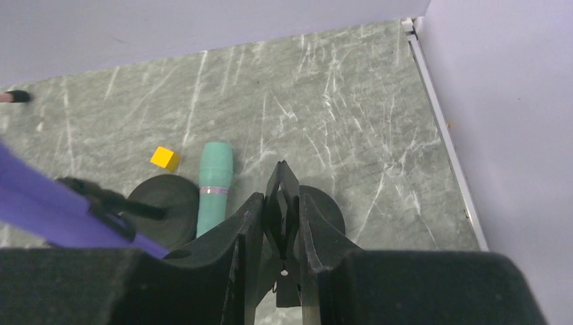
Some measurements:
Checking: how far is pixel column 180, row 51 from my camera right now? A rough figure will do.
479 millimeters
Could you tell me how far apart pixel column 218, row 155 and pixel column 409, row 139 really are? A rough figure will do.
268 millimeters
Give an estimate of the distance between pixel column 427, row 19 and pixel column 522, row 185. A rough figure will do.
300 millimeters
